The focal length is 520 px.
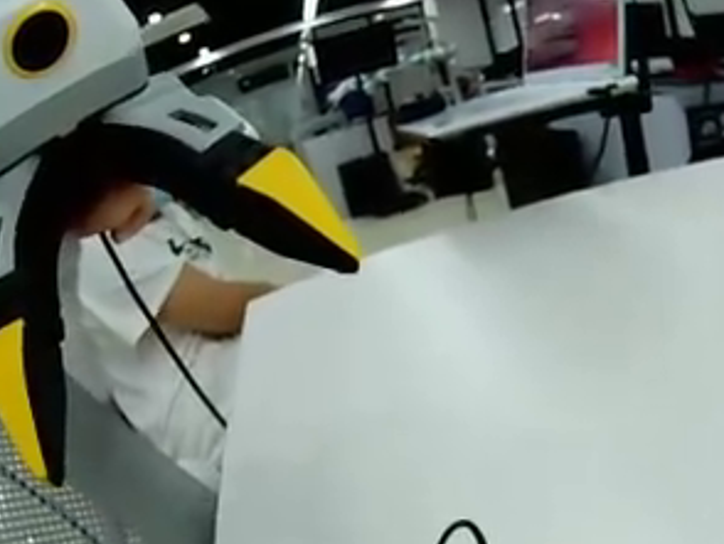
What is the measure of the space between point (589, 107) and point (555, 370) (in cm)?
43.7

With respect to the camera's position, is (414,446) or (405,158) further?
(405,158)

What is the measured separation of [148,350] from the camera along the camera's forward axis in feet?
2.56

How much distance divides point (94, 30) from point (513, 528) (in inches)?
9.59

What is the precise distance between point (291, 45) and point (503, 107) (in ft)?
15.99

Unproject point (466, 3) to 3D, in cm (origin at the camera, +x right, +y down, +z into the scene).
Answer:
(87.7, -269.7, 461.2)

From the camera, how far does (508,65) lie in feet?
15.08

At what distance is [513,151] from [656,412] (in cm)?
254.3

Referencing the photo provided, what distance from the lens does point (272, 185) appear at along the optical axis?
151 mm

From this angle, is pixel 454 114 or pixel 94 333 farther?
pixel 94 333

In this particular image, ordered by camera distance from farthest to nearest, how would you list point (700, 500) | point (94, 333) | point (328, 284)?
1. point (94, 333)
2. point (328, 284)
3. point (700, 500)

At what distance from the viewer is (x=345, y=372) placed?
12.68 inches

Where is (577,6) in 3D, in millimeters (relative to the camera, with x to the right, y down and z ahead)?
(260, -366, 586)

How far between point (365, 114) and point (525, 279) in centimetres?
354.5

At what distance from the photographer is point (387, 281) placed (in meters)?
0.45

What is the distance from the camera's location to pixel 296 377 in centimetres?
33.8

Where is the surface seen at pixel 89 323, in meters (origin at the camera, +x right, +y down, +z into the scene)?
(-0.451, 0.066, 0.766)

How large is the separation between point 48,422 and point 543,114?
574mm

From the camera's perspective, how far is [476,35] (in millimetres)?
4678

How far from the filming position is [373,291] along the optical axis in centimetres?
43.7

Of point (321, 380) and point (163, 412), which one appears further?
point (163, 412)

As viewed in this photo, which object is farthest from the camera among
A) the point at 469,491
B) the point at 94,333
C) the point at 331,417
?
the point at 94,333

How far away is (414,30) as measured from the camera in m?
4.76
